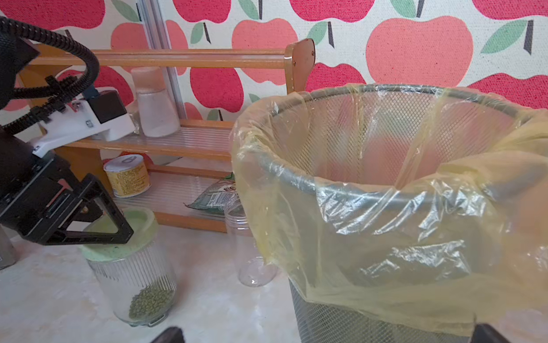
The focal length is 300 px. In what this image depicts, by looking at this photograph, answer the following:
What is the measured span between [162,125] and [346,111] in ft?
1.293

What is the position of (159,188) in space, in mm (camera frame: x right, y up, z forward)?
(-255, -37, 743)

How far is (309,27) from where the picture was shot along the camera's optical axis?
0.616m

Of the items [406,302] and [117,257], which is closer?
[406,302]

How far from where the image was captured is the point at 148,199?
704 millimetres

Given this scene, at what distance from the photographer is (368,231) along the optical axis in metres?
0.147

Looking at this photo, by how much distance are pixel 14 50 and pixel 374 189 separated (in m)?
0.280

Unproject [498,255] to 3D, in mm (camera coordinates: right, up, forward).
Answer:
(110, -38, 128)

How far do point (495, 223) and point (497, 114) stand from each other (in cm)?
18.0

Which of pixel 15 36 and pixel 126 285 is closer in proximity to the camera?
pixel 15 36

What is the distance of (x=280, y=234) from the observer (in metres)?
0.203

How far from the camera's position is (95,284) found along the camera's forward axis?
0.522m

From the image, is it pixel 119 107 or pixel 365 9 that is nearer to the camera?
pixel 119 107

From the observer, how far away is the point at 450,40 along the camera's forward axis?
1.541 feet

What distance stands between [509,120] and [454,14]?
12.23 inches

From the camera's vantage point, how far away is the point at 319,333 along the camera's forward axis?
0.881ft

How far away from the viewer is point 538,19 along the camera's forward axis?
390mm
